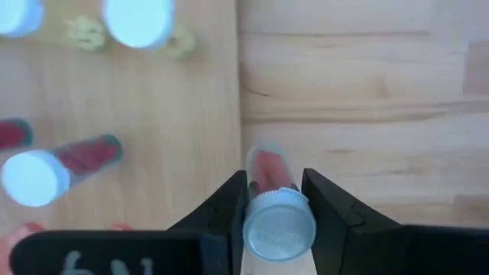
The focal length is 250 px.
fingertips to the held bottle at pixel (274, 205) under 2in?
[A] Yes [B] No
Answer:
[A]
